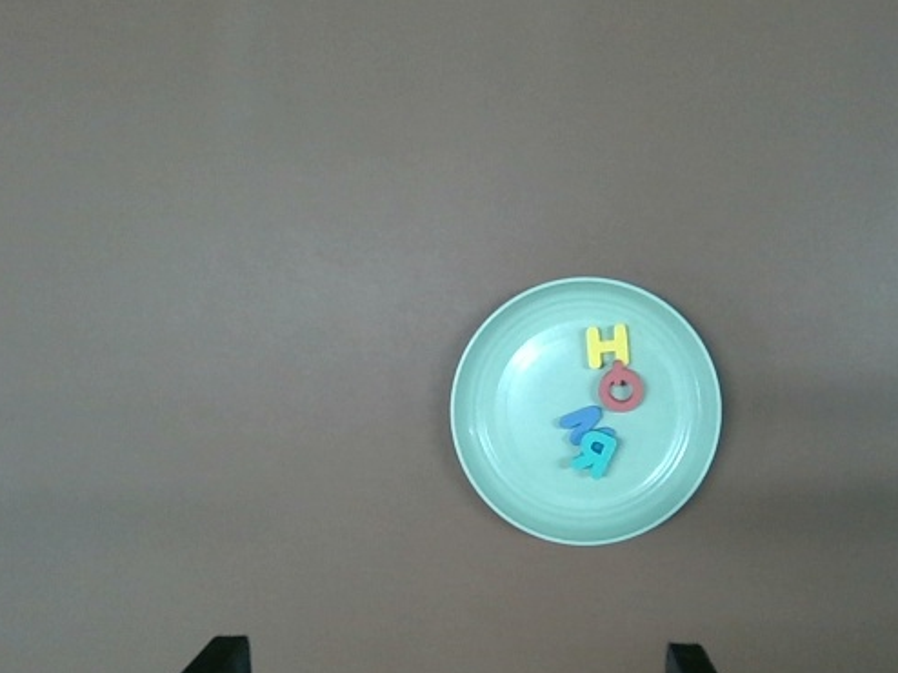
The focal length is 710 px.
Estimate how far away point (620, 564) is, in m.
0.555
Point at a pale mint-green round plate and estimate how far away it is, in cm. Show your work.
Location: (524, 375)
Opposite edges: (451, 411), (720, 411)
Size in the image = 720 − 451 = 269 px
Actual size ≈ 19.8 cm
Distance = focal length × actual size / size in the image = 710 × 19.8 / 269 = 52.3 cm
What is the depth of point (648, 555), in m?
0.552
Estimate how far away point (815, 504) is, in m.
0.534
